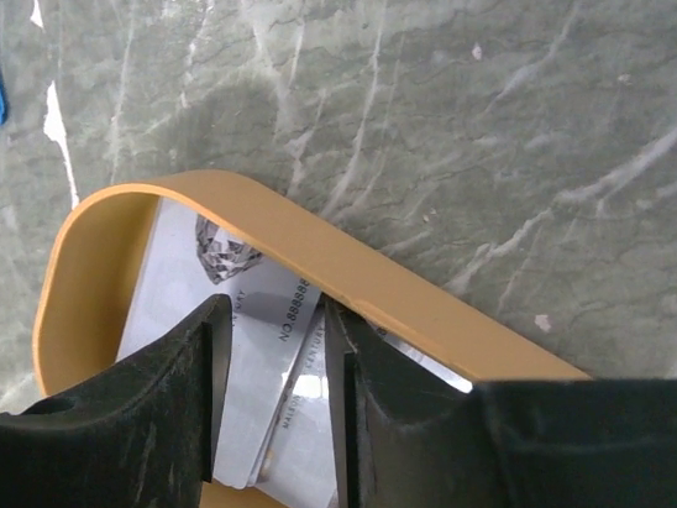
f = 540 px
What depth would a depth sensor at the camera report for the surface at [251, 328]? A rough figure will do. The range from the camera to the surface at [251, 328] is 16 cm.
What distance separates the surface at [671, 43] from the camera? A rough figure will do. From the viewpoint of this photo, the surface at [671, 43] is 13 cm away.
Camera-to-surface at [318, 216] range? A rough figure will do. The surface at [318, 216] has a depth from the camera of 17 cm.
What's the depth to the surface at [69, 299]? A rough figure will do. In this image, the depth of the surface at [69, 299] is roughly 16 cm.
how far is the surface at [251, 328] from the surface at [252, 127] in real life
A rough figure will do. Measured point to point, the surface at [252, 127] and the surface at [251, 328] are 6 cm apart.
